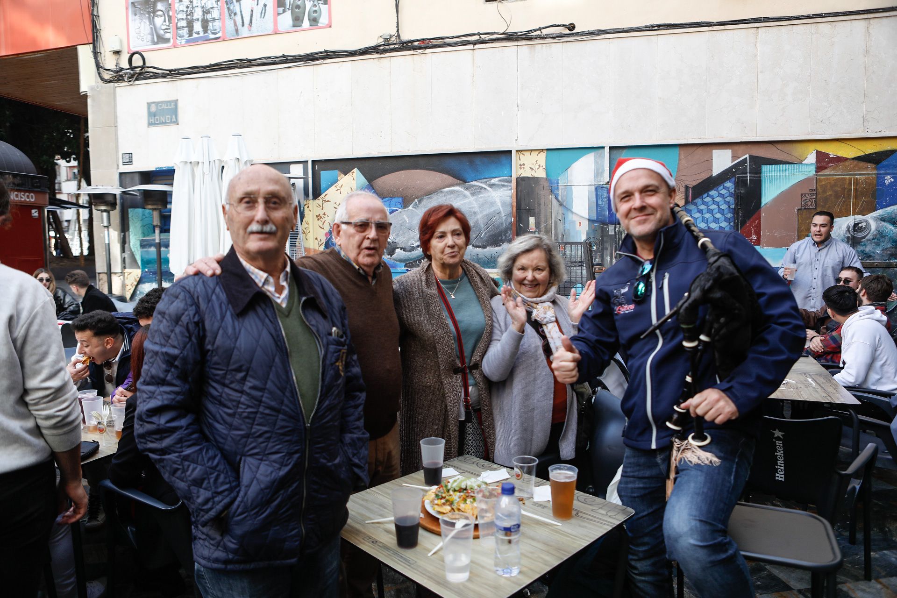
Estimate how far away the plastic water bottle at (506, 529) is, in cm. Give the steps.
Edges: (508, 481), (507, 576)
Real size ≈ 29.0 cm
Size in pixels = √((508 − 507)² + (576 − 481)²) = 95 px
Focal length ≈ 580 px
Depth = focal length × real size / size in pixels = 580 × 29.0 / 95 = 177.1 cm
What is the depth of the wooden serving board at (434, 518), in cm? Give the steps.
Edges: (421, 513), (478, 534)
Real size ≈ 21.4 cm
Size in pixels = √((478 − 421)² + (534 − 513)²) = 61 px
Depth = focal length × real size / size in pixels = 580 × 21.4 / 61 = 203.5 cm
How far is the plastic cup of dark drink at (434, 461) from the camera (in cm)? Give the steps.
Edges: (431, 437), (436, 485)
Real size ≈ 20.0 cm
Size in pixels = √((436 − 431)² + (485 − 437)²) = 48 px
Depth = focal length × real size / size in pixels = 580 × 20.0 / 48 = 241.7 cm
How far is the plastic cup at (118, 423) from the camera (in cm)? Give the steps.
Edges: (118, 403), (118, 439)
Real size ≈ 20.8 cm
Size in pixels = 439 − 403 = 36 px
Depth = focal length × real size / size in pixels = 580 × 20.8 / 36 = 335.1 cm
